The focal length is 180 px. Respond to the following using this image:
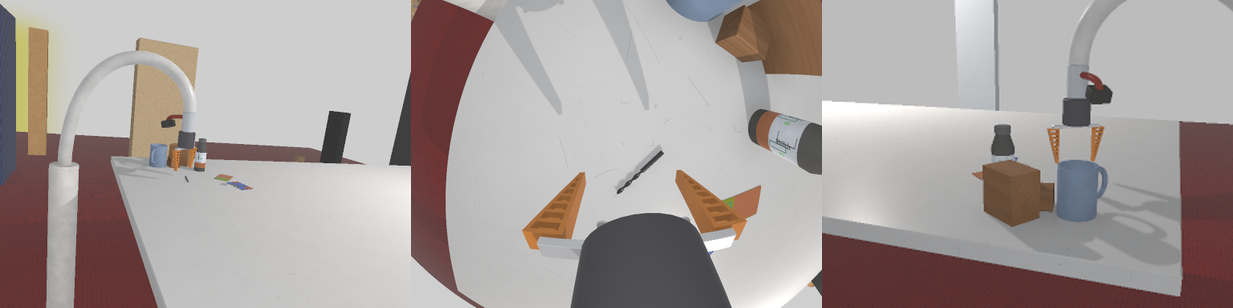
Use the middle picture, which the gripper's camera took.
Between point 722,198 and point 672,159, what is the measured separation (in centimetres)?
9.4

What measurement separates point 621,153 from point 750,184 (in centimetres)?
18.0

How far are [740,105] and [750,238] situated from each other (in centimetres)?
23.6

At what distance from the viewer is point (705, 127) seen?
171 mm

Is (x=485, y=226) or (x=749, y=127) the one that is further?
(x=485, y=226)

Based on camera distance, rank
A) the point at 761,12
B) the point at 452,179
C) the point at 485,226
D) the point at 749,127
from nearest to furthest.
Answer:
the point at 761,12, the point at 749,127, the point at 452,179, the point at 485,226

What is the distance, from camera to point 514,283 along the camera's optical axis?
0.277 meters

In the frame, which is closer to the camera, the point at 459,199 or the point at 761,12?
the point at 761,12

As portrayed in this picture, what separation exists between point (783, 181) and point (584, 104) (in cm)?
30.3

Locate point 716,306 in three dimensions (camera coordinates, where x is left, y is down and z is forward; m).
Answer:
(-0.025, 0.039, 0.030)

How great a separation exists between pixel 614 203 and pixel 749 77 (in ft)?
0.687

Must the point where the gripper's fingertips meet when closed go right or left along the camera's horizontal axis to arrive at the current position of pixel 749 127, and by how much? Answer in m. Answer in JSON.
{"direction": "right", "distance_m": 0.139}

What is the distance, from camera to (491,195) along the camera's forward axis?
0.652 ft

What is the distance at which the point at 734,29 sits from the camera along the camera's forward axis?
0.107 metres

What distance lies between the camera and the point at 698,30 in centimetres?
13.8

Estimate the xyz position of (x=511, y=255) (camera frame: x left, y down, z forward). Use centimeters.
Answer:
(17.8, 17.3, 24.0)

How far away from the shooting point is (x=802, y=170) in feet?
0.631

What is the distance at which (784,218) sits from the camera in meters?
0.227

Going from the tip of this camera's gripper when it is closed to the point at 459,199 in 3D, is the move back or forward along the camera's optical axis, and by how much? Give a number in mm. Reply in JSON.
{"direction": "forward", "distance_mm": 55}

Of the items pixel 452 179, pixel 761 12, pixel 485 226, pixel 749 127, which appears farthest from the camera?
pixel 485 226

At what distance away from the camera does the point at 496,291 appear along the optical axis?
0.305 m

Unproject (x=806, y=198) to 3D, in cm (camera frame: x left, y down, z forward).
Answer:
(-37.9, 8.8, 21.4)

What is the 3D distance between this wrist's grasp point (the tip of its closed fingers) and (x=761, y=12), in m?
0.216

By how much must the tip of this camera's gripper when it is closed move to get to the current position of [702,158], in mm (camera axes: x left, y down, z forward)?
(-81, -14, 34)

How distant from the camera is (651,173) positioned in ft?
0.616

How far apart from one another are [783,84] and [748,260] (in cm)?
32.8
